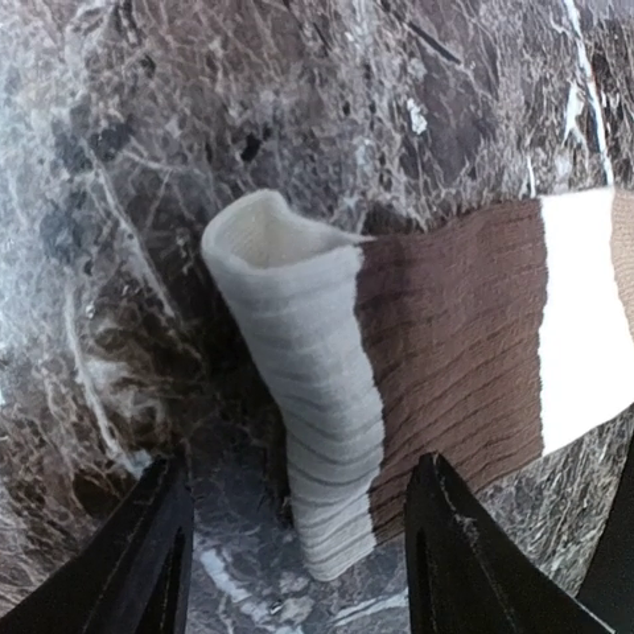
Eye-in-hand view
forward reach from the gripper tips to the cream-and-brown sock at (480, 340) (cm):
4
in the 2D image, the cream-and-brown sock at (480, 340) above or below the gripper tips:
above
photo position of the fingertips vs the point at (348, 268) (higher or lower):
lower
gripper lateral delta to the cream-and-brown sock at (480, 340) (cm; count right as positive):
5
